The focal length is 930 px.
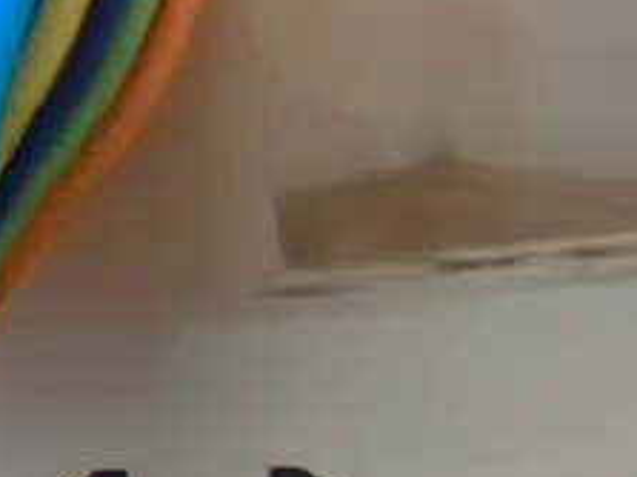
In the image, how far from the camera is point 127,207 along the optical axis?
13.7 cm

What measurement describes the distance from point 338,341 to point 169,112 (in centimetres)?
4.2

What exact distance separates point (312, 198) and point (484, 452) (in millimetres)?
49

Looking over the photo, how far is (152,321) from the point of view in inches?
5.59

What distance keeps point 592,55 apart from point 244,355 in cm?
6.2

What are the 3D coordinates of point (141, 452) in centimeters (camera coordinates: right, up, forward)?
(-2.9, -3.5, 14.9)

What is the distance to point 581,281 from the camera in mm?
141

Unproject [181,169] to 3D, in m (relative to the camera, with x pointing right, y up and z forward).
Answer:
(-0.020, 0.010, 0.135)

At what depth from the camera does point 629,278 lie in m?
0.141

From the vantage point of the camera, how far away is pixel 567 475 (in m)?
0.150

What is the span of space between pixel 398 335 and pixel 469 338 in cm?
1.0

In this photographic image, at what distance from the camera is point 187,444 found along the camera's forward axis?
0.487 feet

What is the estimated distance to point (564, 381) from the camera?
0.146 metres

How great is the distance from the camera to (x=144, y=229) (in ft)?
0.452

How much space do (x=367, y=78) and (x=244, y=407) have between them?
53 mm

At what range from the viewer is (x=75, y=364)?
144 millimetres

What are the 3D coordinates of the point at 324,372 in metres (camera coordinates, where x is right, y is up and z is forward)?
(0.000, -0.021, 0.145)
